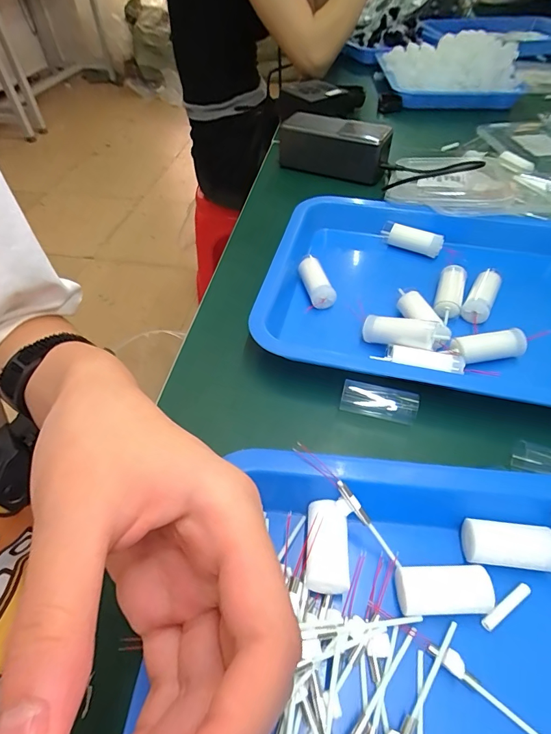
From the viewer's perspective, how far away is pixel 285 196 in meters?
0.498

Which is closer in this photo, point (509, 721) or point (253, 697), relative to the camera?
point (253, 697)

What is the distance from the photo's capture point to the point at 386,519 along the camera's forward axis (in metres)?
0.218

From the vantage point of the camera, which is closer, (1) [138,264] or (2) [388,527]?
(2) [388,527]

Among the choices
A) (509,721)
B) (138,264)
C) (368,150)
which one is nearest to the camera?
(509,721)

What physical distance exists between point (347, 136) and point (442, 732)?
514 mm

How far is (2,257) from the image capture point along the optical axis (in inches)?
9.61

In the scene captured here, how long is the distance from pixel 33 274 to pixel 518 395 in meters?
0.334

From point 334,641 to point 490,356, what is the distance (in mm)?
217

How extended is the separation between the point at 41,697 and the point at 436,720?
16.5cm

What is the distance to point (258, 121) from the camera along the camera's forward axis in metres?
0.724

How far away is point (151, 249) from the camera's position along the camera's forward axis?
172.7 centimetres

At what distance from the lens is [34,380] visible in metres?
0.229

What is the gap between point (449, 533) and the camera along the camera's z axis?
0.706ft

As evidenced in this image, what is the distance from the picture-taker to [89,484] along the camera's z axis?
112 millimetres

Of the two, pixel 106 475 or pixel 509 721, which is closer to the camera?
pixel 106 475

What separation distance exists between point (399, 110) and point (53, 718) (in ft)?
2.617

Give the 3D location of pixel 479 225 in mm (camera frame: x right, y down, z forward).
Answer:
(195, -136, 379)

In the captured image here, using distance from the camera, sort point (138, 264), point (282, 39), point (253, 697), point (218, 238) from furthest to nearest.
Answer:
point (138, 264) > point (218, 238) > point (282, 39) > point (253, 697)

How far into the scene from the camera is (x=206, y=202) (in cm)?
108.8

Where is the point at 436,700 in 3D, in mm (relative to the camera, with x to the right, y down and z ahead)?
(69, 143, 169)

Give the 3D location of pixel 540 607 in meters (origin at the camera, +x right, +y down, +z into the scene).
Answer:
(0.129, 0.116, 0.191)

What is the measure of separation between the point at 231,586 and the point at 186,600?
0.104ft
